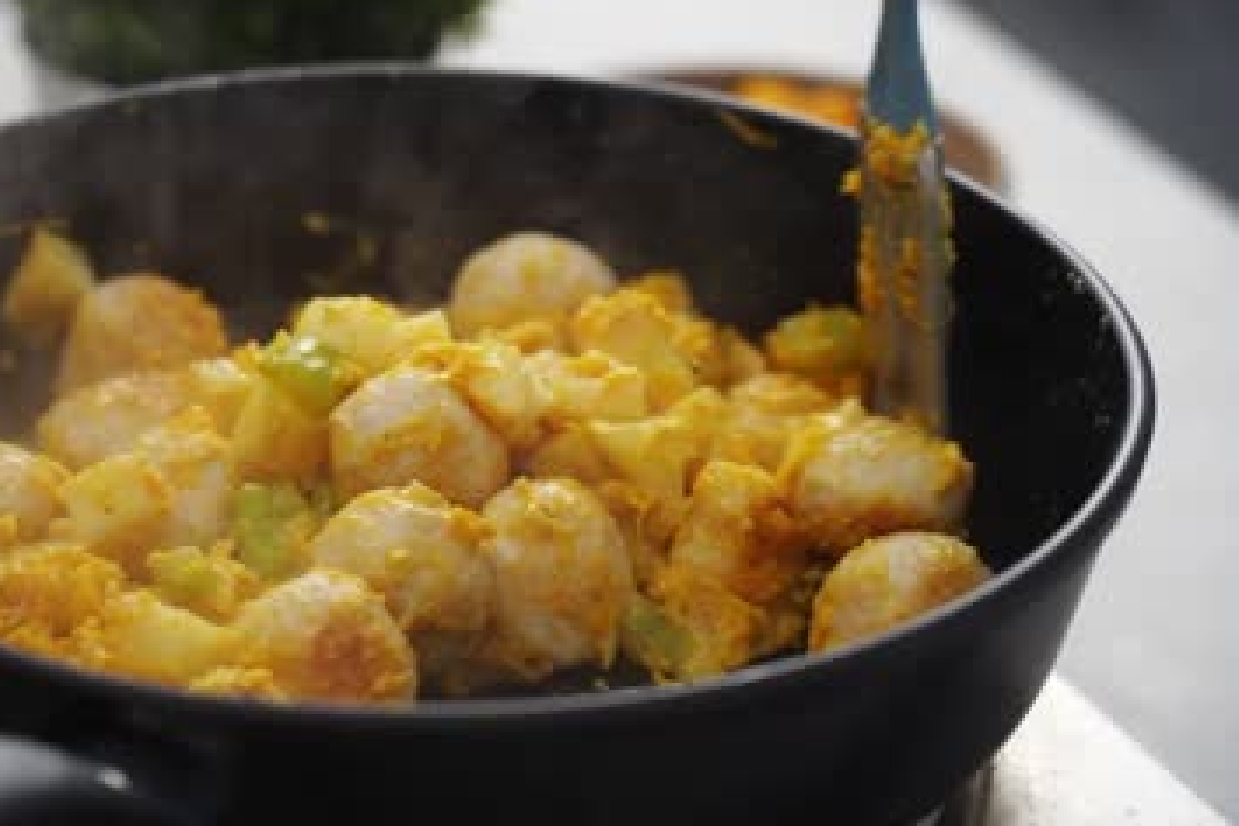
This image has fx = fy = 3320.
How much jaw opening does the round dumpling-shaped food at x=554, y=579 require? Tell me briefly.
It measures about 26 mm.
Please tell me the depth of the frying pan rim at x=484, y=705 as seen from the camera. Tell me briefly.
About 524 mm from the camera.
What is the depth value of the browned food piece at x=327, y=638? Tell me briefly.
It's about 599 mm away.
